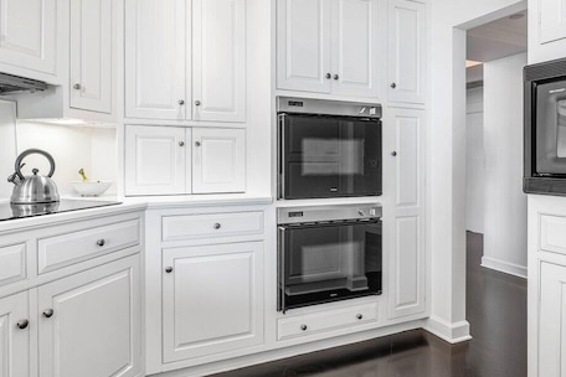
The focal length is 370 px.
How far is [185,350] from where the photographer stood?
2075 millimetres

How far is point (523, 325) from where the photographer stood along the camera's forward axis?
119 inches

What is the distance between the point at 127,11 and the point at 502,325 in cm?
346

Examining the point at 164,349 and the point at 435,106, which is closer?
the point at 164,349

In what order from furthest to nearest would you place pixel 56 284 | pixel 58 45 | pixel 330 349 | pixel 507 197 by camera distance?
1. pixel 507 197
2. pixel 330 349
3. pixel 58 45
4. pixel 56 284

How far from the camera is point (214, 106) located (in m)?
2.36

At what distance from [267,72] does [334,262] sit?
4.25 ft

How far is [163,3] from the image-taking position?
7.14 ft

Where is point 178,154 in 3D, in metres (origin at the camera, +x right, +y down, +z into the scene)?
(-0.68, -0.22, 2.30)

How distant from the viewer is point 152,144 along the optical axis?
2.23 metres

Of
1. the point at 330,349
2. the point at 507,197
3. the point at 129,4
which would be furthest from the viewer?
the point at 507,197

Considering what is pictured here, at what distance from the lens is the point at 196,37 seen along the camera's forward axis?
2.28m

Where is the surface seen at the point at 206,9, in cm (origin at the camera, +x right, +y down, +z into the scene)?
(-50, -116, 230)

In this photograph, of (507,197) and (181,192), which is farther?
(507,197)

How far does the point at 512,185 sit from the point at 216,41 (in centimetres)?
366

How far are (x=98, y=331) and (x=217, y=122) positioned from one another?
137cm

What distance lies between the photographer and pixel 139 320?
1.95 metres

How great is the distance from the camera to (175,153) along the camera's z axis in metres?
2.30

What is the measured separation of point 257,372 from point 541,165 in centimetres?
180

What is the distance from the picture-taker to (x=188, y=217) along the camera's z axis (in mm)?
2046

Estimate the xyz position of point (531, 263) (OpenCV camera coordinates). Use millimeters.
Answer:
(948, 285, 1509)

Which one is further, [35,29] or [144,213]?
[144,213]

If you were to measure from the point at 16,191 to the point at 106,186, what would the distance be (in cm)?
49
